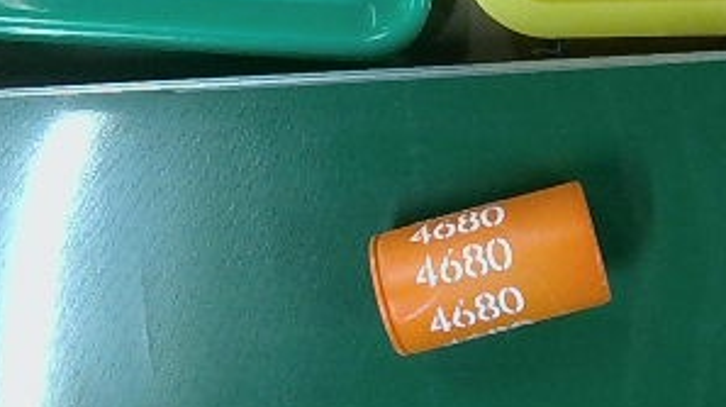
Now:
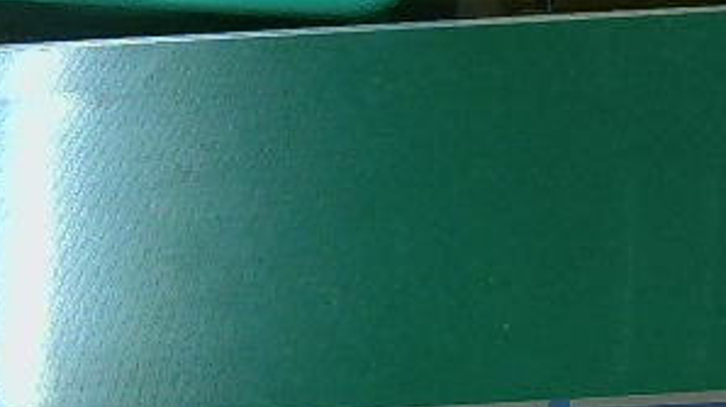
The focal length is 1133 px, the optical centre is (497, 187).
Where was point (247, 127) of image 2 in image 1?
[261, 171]
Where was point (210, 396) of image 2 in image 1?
out of view
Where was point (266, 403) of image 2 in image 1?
out of view
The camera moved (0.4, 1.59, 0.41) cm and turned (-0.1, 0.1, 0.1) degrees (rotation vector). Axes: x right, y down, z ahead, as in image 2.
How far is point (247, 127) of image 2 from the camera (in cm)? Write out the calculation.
In image 1: (261, 171)
Lens distortion: small
With the camera's turn undone = (261, 171) rotated by (0.1, -0.1, -0.1) degrees = (259, 169)
Parallax in y = 169 − 127 = 42 px
Pixels from centre = 169 − 187 = -18 px
Depth = (focal length × move down − pixels from centre × move ahead) ÷ parallax = (1133 × 1.59 − (-18) × 0.41) ÷ 42 = (1801.47 − (-7.38)) ÷ 42 = 1808.85 ÷ 42 = 43.1 cm
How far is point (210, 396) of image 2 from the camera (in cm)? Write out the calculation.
In image 1: out of view, so can't triangulate
Depth by eye ≈ 44.7 cm
